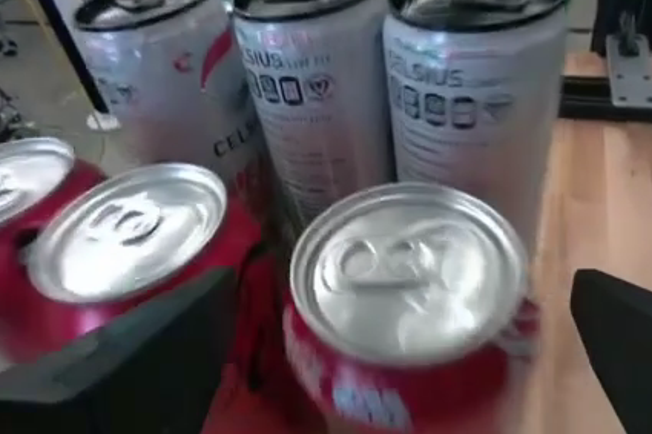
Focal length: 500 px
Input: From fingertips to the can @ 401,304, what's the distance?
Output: 0.3 centimeters
